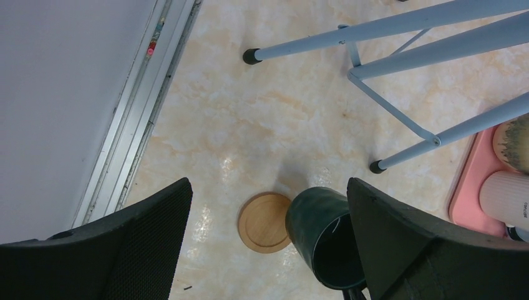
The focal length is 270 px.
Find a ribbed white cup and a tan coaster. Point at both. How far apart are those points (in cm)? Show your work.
Ribbed white cup: pixel (504, 192), depth ≈ 43.1 cm
Tan coaster: pixel (263, 234), depth ≈ 38.8 cm
Gap in the image plane ≈ 39.2 cm
Depth gap = 43.1 − 38.8 = 4.3 cm
Total distance = √(gap in the image plane² + depth gap²) = √(39.2² + 4.3²) = 39.4 cm
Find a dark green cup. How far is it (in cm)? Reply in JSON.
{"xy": [318, 219], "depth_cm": 27.1}
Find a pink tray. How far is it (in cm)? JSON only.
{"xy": [467, 215], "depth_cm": 47.0}
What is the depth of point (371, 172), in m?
0.420
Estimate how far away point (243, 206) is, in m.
0.381
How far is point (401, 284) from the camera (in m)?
0.089
